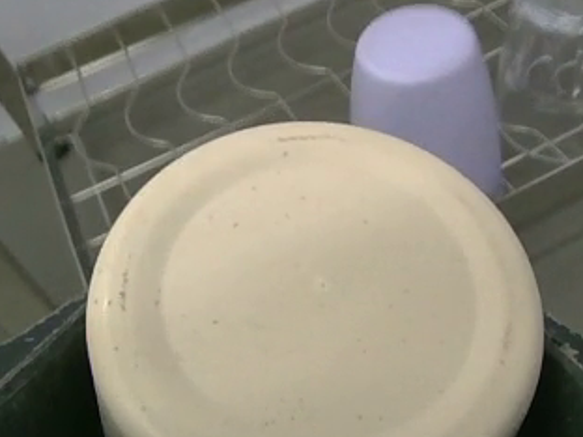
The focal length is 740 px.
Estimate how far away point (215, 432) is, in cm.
8.9
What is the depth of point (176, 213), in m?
0.107
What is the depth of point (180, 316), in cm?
9.7
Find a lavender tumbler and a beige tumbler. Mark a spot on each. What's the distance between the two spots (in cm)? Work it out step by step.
Lavender tumbler: at (423, 88), depth ≈ 30.3 cm
Beige tumbler: at (314, 307), depth ≈ 9.9 cm
Gap across the image ≈ 7.4 cm
Depth gap = 30.3 − 9.9 = 20.4 cm
Straight-line distance = √(gap across the image² + depth gap²) = √(7.4² + 20.4²) = 21.7 cm
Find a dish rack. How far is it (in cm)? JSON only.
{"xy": [260, 36], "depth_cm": 59.4}
